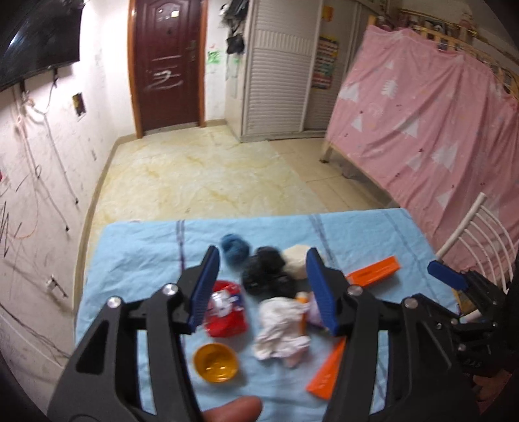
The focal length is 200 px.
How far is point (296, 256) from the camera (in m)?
0.211
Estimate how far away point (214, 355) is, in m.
0.150
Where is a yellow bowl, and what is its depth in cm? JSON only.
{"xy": [215, 361], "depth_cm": 15.0}
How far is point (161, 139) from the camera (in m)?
2.058
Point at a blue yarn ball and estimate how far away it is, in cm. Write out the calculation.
Pixel: (236, 249)
Endpoints: (232, 234), (240, 264)
Size in the image = √((240 − 232)² + (264 − 234)²) = 31 px
Physical size ≈ 3.8 cm
Depth = focal length × physical size ÷ size in the image = 200 × 3.8 ÷ 31 = 24.5 cm
